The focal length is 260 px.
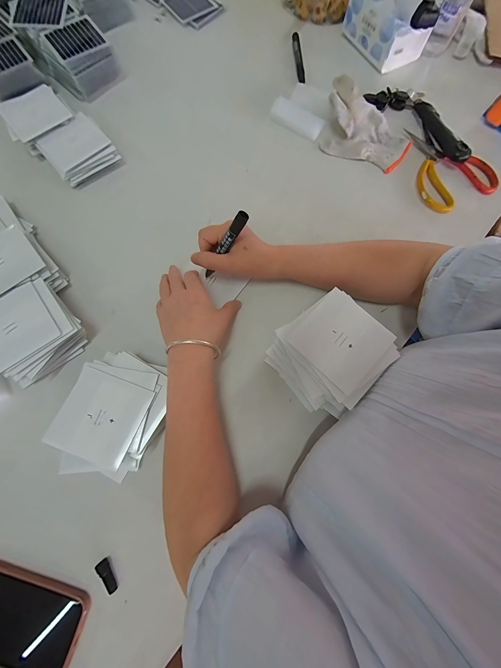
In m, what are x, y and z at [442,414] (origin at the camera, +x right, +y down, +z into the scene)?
(0.162, 0.068, 0.218)

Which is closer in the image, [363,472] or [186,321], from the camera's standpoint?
[363,472]

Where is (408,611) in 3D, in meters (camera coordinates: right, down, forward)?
(0.087, 0.152, 0.142)

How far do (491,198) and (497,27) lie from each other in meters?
0.40

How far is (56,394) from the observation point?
347 mm

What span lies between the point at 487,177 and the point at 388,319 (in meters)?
0.32

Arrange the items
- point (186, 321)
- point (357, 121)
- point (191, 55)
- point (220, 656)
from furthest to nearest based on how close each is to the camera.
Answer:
point (191, 55) → point (357, 121) → point (186, 321) → point (220, 656)

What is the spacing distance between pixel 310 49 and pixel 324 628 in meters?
0.81

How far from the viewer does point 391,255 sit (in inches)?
13.02

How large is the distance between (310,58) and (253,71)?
11.3cm

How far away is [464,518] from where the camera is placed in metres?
0.16

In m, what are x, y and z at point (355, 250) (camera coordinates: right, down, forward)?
(0.139, -0.110, 0.344)

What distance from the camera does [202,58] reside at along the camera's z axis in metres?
0.52

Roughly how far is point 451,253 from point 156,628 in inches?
21.71

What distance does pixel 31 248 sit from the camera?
0.36 metres

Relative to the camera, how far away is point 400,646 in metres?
0.13

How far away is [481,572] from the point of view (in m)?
0.14

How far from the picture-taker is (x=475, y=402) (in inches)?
8.09

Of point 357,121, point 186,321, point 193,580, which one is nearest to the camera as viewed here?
point 193,580

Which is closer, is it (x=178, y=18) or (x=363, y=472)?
(x=363, y=472)

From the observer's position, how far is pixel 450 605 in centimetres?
13.4

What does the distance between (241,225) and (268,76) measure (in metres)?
0.44

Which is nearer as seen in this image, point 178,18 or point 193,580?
point 193,580
